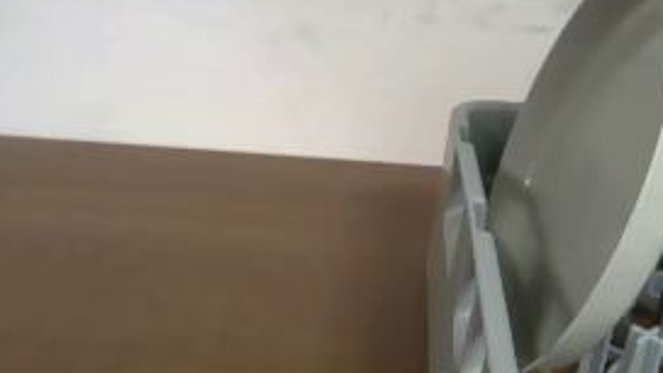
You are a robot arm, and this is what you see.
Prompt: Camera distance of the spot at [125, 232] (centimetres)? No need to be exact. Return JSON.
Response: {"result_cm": 52}

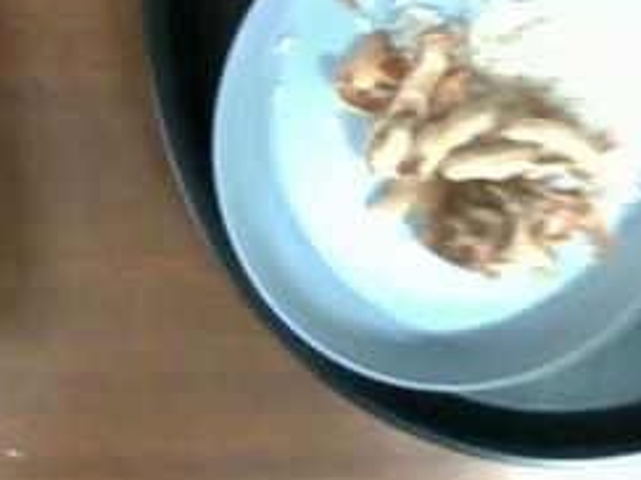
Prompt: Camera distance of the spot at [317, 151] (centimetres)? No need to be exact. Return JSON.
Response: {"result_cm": 31}

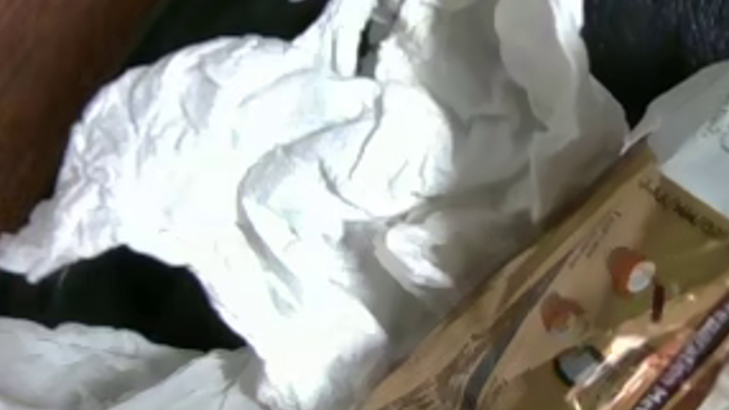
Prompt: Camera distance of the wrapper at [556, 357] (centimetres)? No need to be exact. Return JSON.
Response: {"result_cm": 9}

